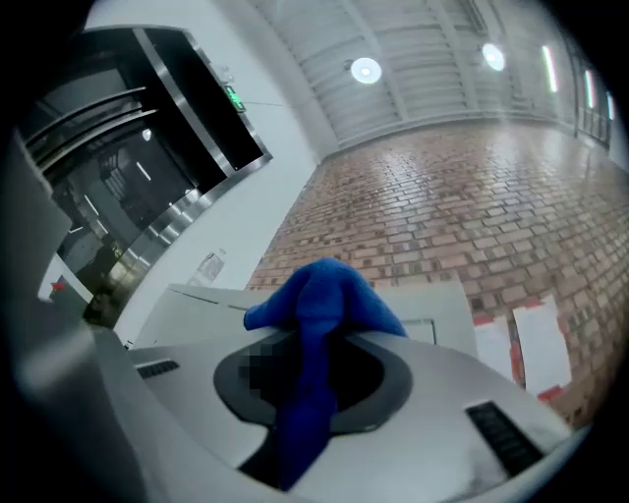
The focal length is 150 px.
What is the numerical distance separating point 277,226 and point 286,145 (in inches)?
51.62

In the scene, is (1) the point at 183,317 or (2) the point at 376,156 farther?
(2) the point at 376,156

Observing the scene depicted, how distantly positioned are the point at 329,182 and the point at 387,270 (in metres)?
1.400

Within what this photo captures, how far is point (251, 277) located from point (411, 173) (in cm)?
149.6

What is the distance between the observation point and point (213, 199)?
805 mm

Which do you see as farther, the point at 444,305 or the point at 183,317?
the point at 183,317

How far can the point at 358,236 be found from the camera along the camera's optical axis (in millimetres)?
811

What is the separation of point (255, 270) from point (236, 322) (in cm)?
91.8

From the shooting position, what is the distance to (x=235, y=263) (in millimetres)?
903

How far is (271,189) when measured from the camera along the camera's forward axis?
4.521 feet

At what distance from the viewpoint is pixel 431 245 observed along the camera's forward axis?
0.556 meters

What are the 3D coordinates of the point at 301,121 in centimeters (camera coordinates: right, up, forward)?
(-28.2, 264.4, 255.0)

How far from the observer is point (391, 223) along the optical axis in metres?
0.761

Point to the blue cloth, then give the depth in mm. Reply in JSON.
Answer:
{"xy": [320, 296], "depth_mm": 93}

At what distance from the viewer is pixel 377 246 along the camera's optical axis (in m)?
0.698

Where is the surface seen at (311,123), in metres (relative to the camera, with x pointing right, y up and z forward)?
(-0.083, 2.803, 2.771)

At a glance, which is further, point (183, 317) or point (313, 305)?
point (183, 317)

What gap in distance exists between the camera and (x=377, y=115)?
8.392 feet
